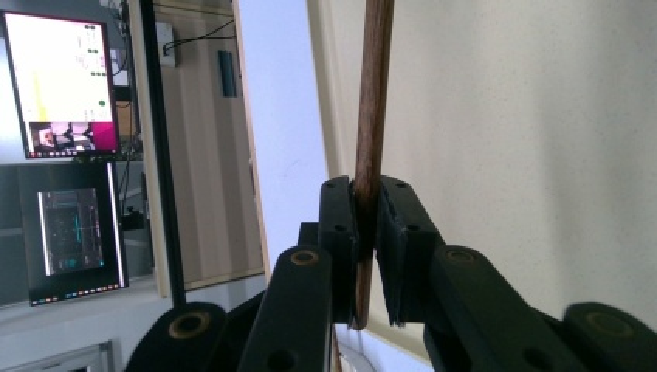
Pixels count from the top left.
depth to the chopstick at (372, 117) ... 3.0 inches.
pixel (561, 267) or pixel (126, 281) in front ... Pixel (561, 267).
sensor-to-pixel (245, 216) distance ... 59.5 inches.
